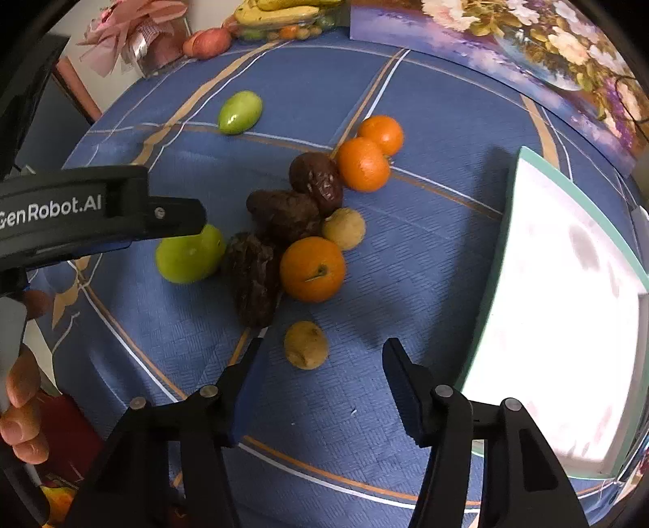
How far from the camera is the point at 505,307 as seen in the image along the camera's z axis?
0.129 metres

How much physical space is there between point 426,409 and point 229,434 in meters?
0.062

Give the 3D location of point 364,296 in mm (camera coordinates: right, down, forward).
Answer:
(24, 10, 143)

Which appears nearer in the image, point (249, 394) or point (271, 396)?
point (249, 394)

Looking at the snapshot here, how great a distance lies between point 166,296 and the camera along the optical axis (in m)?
0.152

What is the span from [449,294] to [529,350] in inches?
2.93

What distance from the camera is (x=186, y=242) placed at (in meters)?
0.126

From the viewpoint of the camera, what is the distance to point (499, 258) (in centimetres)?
12.2

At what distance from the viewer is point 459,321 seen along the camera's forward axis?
0.435ft

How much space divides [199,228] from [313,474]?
14.7 centimetres

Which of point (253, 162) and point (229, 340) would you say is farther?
point (253, 162)

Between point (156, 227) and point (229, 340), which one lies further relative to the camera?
point (229, 340)

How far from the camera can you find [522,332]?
123 millimetres

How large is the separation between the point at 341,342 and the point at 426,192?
11.9cm

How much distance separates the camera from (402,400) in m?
0.085

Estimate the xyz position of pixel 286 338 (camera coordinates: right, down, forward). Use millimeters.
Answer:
(-19, 30, 124)

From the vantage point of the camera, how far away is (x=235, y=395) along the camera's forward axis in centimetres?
7.3

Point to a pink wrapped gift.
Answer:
[137,32]
